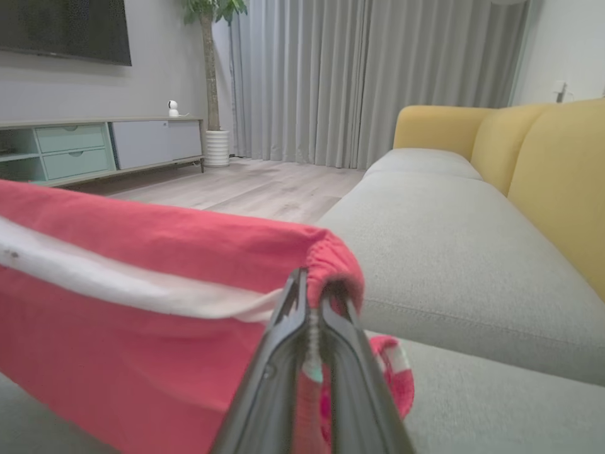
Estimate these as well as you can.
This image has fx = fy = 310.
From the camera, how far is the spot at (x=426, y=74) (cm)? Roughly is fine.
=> Depth: 317 centimetres.
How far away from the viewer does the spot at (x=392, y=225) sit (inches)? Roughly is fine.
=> About 26 inches.
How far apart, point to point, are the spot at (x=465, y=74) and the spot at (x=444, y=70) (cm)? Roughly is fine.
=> That's roughly 20 centimetres.
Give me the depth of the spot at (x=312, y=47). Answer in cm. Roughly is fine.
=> Roughly 349 centimetres from the viewpoint.
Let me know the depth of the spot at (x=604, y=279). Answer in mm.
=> Estimated at 512 millimetres.
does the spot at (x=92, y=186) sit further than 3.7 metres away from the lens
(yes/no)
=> no
